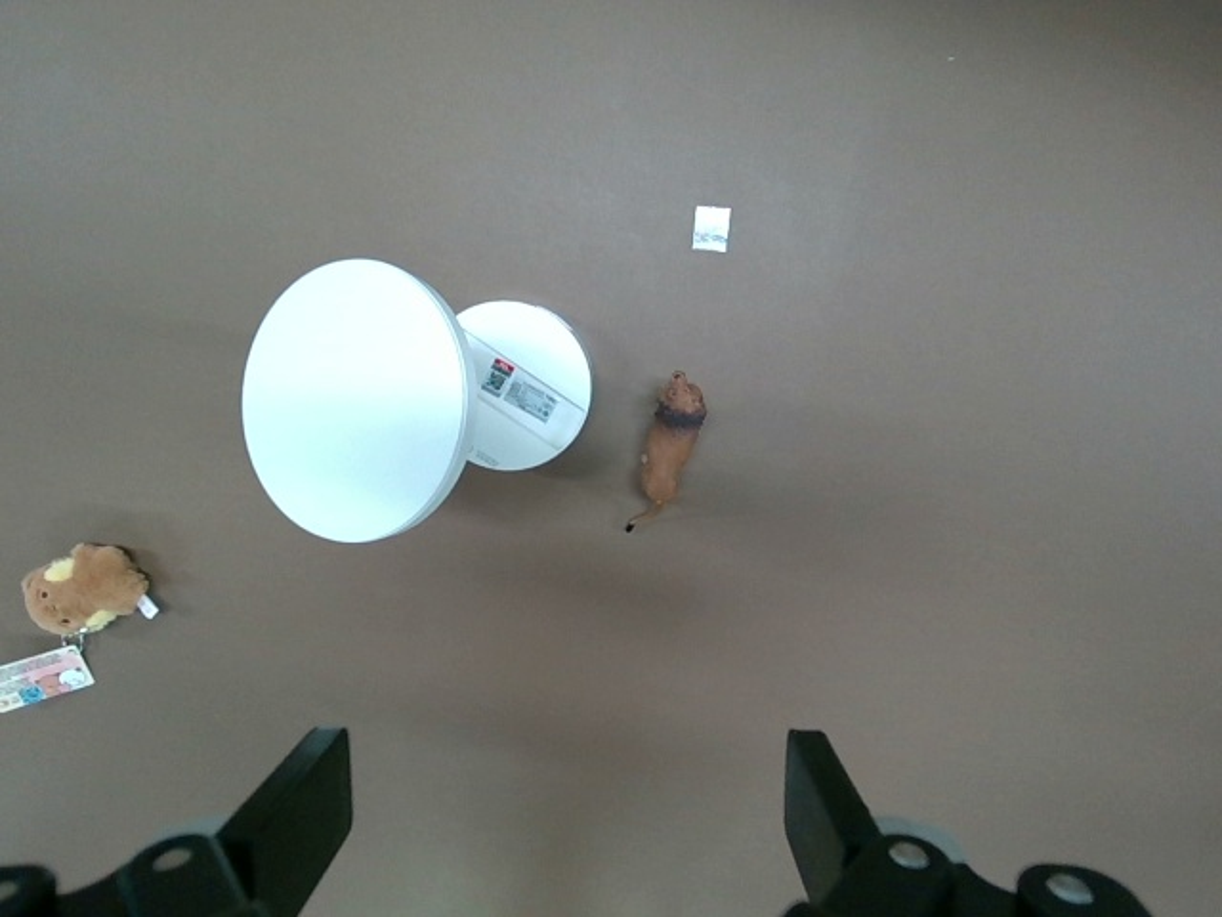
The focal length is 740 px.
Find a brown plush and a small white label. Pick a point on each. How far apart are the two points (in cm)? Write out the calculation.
Brown plush: at (90, 587), depth ≈ 55.4 cm
Small white label: at (711, 230), depth ≈ 52.1 cm
Gap across the image ≈ 53.1 cm
Depth gap = 55.4 − 52.1 = 3.3 cm
Total distance = √(gap across the image² + depth gap²) = √(53.1² + 3.3²) = 53.2 cm
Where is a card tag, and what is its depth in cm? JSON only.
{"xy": [58, 673], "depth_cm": 59.7}
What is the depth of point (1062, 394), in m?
0.541
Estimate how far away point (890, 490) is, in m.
0.557
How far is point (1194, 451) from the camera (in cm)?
54.7
